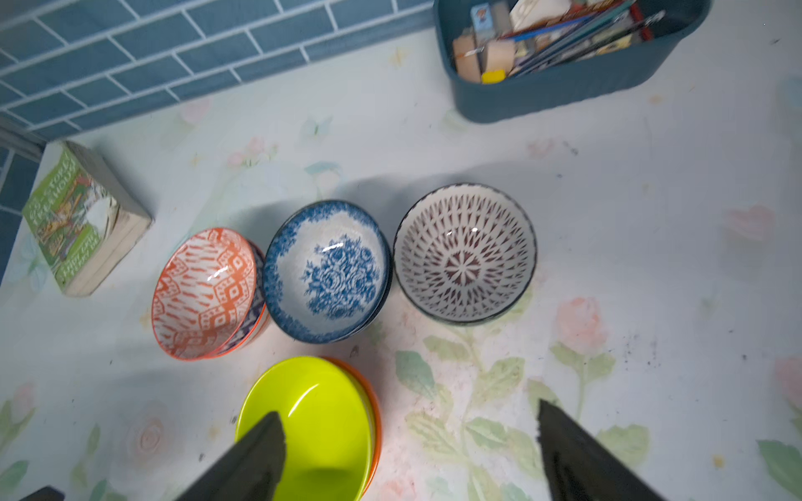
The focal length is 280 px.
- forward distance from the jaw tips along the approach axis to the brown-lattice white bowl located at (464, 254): 0.189 m
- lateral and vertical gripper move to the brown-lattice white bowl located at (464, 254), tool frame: Right 0.056 m, then down 0.032 m
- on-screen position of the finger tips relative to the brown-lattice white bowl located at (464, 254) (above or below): Below
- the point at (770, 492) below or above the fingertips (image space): Below
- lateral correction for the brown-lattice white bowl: Right
